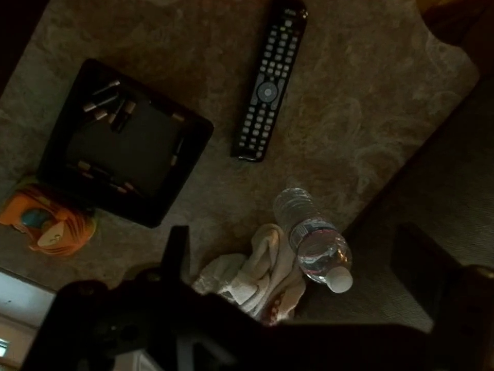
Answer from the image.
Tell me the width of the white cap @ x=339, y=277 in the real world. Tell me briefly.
To fit around the white cap @ x=339, y=277, the fingers should spread 2.8cm.

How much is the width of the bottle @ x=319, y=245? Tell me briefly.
The true width of the bottle @ x=319, y=245 is 5.9cm.

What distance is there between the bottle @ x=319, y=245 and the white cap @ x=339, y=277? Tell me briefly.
Going straight from the bottle @ x=319, y=245 to the white cap @ x=339, y=277 covers 4.7cm.

